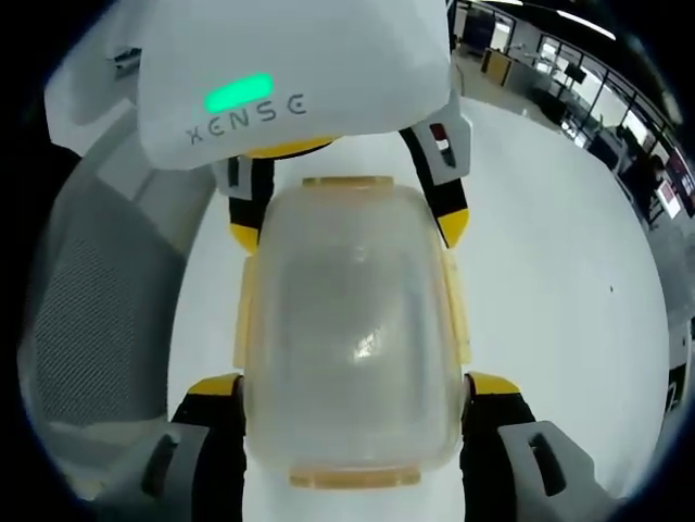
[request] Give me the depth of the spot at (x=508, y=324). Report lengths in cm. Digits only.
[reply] 17.6
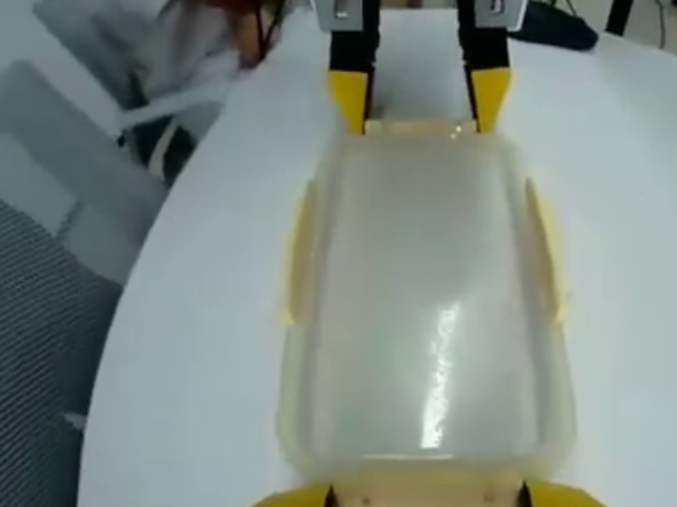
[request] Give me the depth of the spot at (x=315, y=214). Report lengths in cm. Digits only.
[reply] 18.5
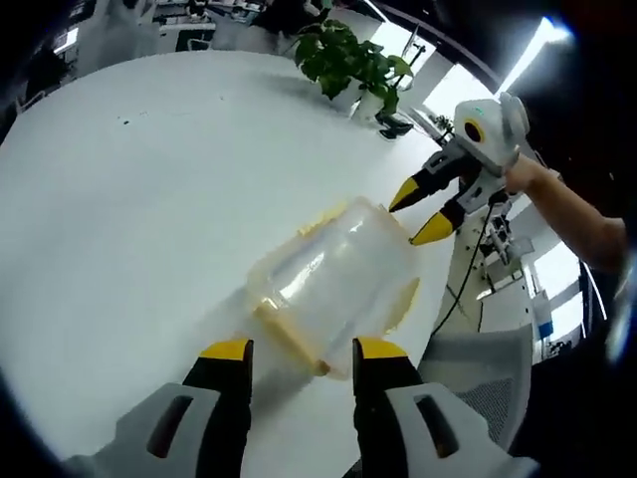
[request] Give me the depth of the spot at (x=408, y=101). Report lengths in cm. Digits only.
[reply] 409.1
